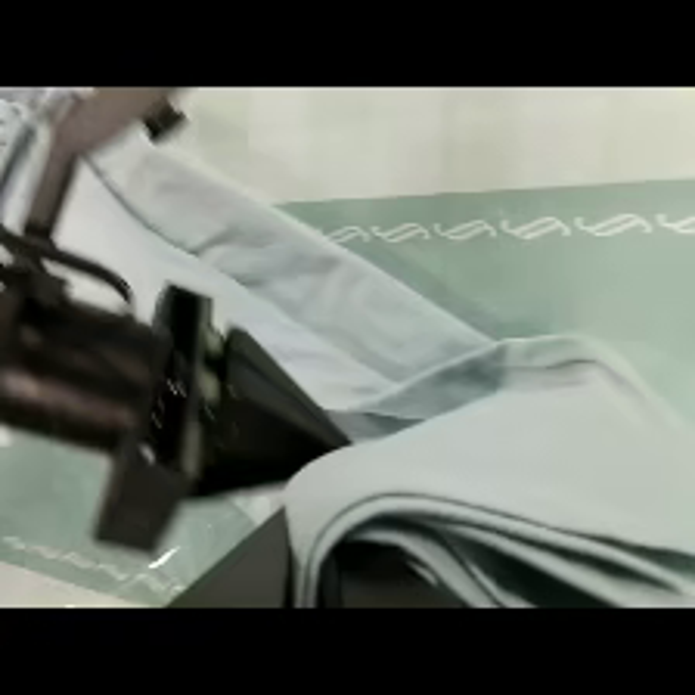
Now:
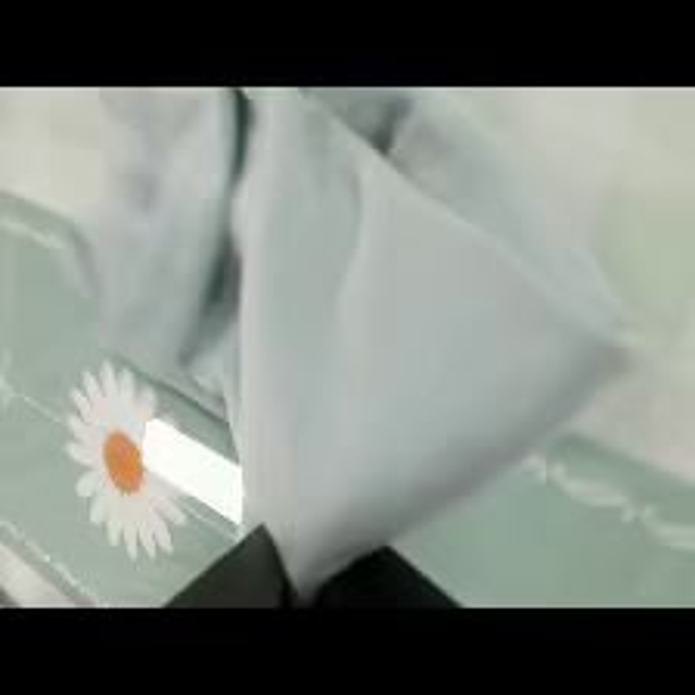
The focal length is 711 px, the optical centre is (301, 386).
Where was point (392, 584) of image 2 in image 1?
on the gripper
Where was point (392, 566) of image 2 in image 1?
on the gripper
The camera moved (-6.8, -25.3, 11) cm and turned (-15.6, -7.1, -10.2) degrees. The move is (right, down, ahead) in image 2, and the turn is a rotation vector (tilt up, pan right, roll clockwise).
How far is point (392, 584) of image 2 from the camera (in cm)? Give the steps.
Same point in image 1: it moves with the camera, so can't triangulate
Depth by eye ~ 14.0 cm
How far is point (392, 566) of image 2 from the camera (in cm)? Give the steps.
Same point in image 1: it moves with the camera, so can't triangulate
Depth by eye ~ 15.1 cm
